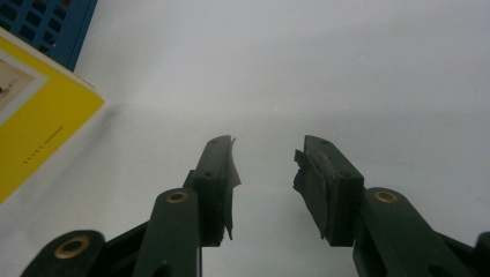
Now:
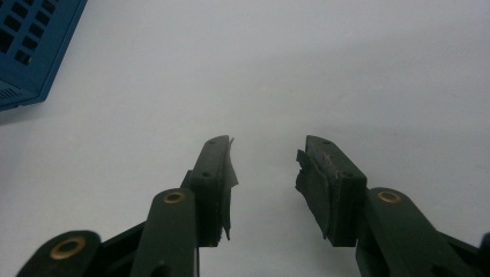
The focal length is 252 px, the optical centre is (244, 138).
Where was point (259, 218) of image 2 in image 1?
[262, 224]
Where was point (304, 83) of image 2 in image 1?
[310, 98]
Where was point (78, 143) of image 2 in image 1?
[95, 139]
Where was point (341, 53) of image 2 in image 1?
[348, 70]
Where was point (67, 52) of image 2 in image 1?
[83, 46]
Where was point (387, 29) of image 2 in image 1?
[394, 49]
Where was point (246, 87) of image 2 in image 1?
[255, 97]
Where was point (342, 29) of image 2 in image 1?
[351, 45]
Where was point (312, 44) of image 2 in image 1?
[321, 58]
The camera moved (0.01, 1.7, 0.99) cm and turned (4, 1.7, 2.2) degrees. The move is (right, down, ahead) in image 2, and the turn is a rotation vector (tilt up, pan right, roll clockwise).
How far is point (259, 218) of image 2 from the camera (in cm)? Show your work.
In image 1: (262, 224)
Lens distortion: small
Corrected for the turn = (262, 224) rotated by (-4, -1.7, -2.2) degrees = (259, 243)
Parallax in y = 243 − 218 = 25 px
Pixels from centre = 243 − 138 = 105 px
Depth = (focal length × move down − pixels from centre × move ahead) ÷ parallax = (252 × 1.7 − 105 × 0.99) ÷ 25 = (428.4 − 103.95) ÷ 25 = 324.45 ÷ 25 = 13.0 cm
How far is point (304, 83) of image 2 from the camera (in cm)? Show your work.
In image 1: (310, 98)
Lens distortion: small
Corrected for the turn = (310, 98) rotated by (-4, -1.7, -2.2) degrees = (300, 114)
Parallax in y = 114 − 83 = 31 px
Pixels from centre = 114 − 138 = -24 px
Depth = (focal length × move down − pixels from centre × move ahead) ÷ parallax = (252 × 1.7 − (-24) × 0.99) ÷ 31 = (428.4 − (-23.76)) ÷ 31 = 452.16 ÷ 31 = 14.6 cm
